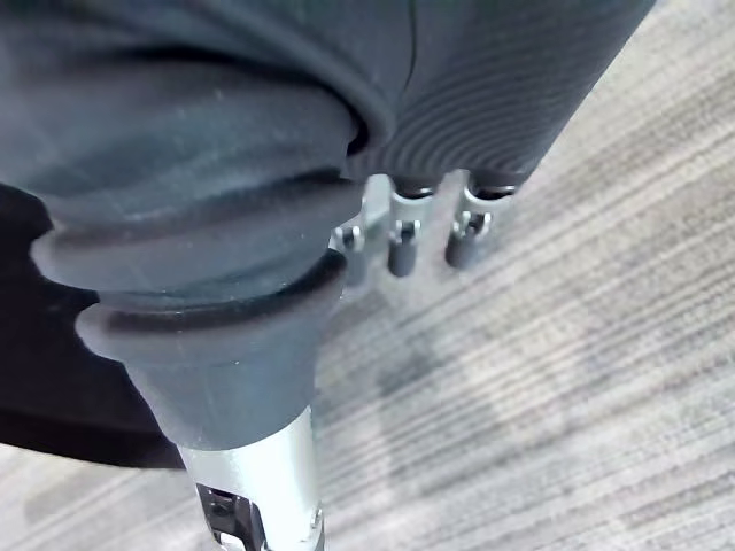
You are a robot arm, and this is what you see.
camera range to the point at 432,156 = 8.5 centimeters.
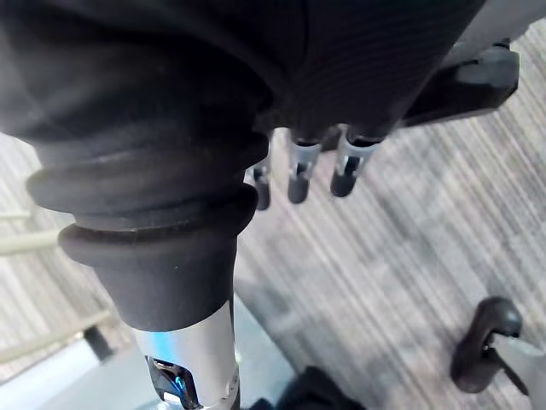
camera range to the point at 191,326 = 7.1 centimeters.
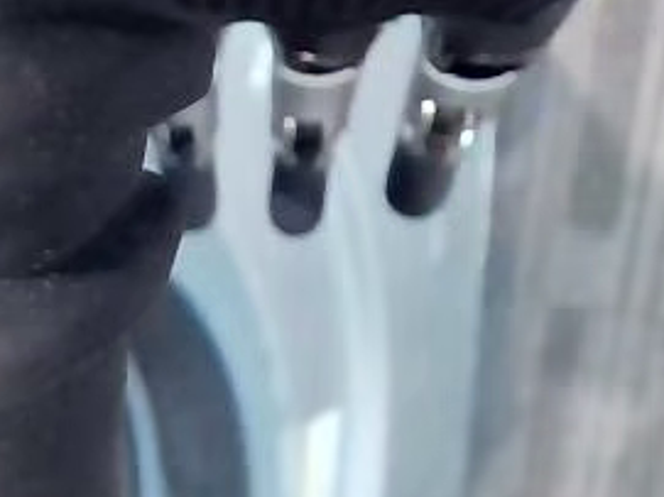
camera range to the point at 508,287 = 54.7 centimeters.
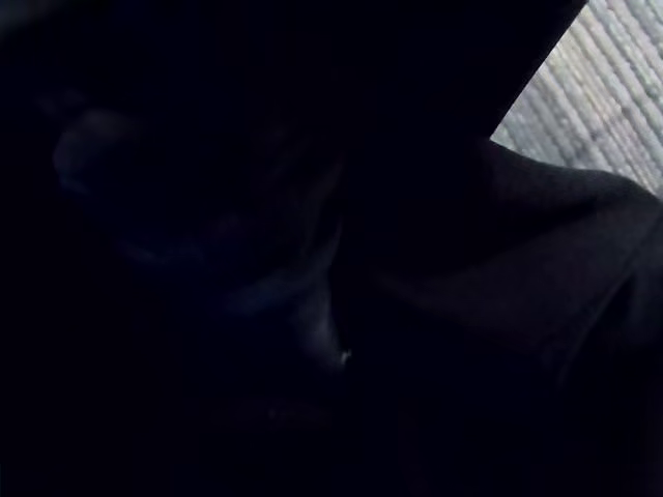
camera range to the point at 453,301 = 8.8 centimeters.
